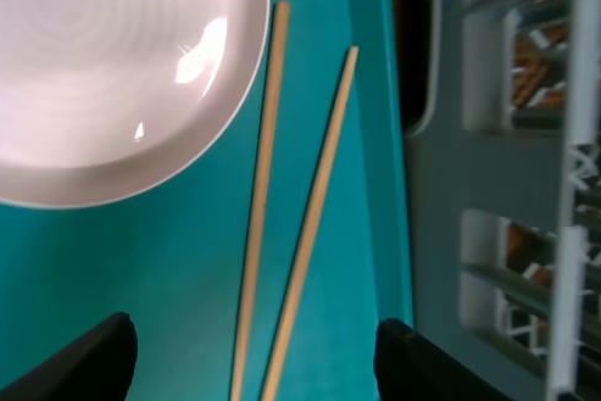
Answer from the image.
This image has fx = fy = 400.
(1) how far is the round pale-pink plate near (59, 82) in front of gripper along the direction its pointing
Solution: 0.118 m forward.
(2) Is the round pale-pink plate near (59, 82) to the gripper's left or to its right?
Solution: The round pale-pink plate near (59, 82)? left.
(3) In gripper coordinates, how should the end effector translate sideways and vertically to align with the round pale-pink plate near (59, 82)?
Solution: You'd move 0.093 m left and 0.038 m up.
